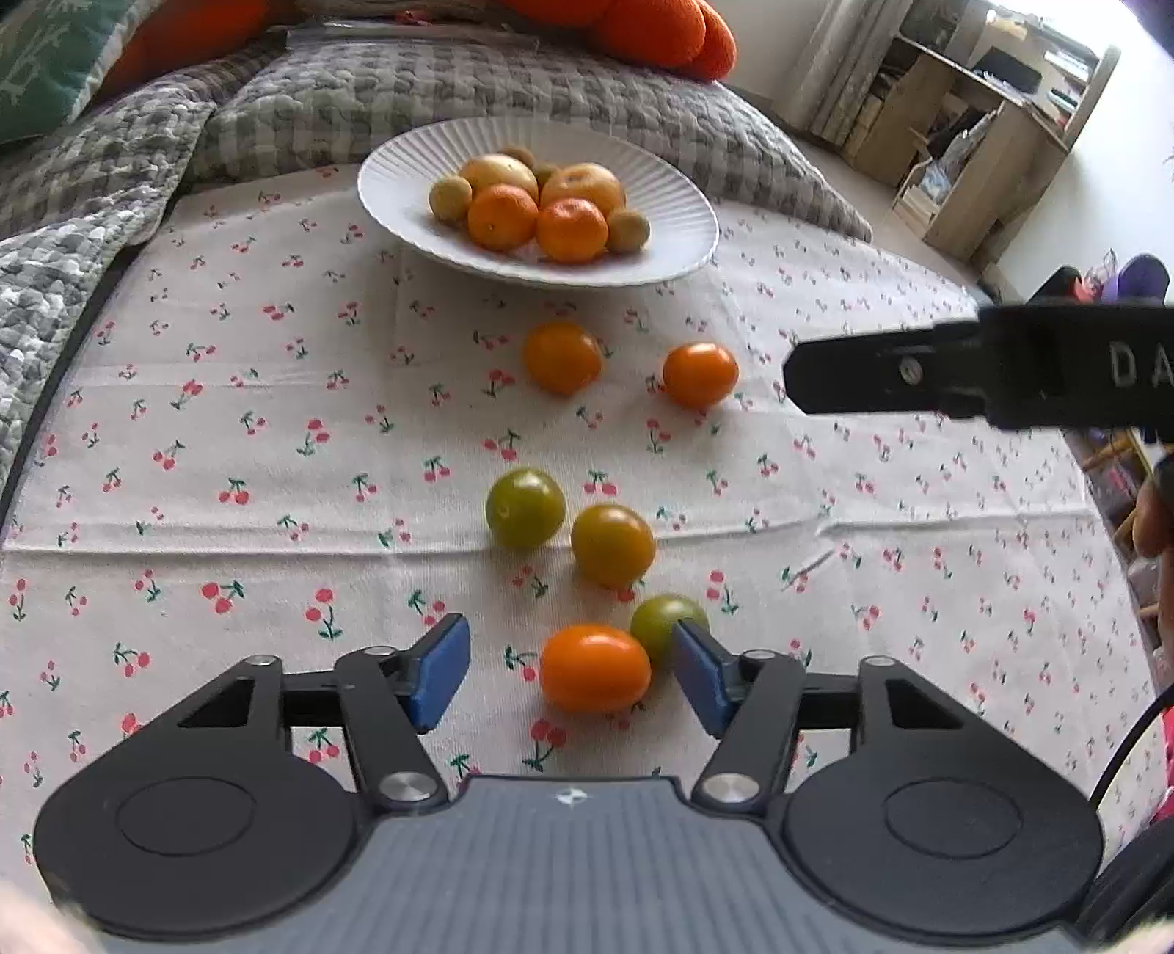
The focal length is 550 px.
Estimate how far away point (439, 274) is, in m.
0.277
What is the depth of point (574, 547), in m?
0.197
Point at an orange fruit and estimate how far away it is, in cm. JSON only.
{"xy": [593, 667], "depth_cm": 16.3}
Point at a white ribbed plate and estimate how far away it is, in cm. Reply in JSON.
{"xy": [661, 221], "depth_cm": 30.5}
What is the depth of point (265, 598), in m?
0.173
